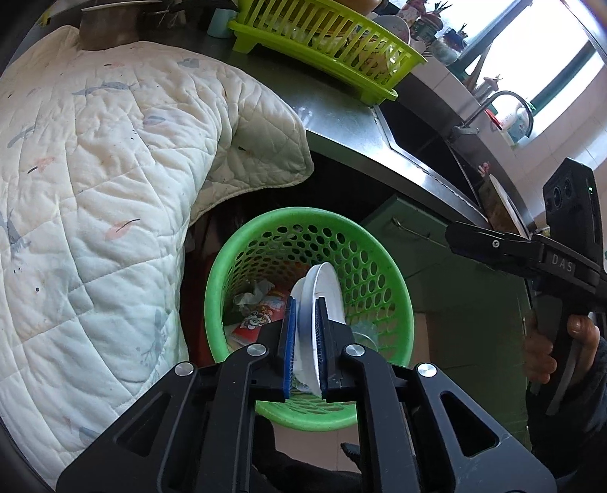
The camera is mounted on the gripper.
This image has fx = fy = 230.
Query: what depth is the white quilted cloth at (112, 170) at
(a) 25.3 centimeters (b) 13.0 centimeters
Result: (b)
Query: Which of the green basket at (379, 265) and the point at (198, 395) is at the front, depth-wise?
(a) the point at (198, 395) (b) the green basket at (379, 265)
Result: (a)
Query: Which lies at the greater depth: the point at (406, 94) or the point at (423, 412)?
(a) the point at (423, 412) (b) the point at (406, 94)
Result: (b)
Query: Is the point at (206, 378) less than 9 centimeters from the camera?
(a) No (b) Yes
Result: (b)
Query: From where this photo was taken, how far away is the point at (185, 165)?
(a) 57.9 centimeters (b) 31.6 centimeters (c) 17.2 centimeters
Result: (c)
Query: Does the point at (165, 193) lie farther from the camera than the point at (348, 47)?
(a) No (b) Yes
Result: (a)
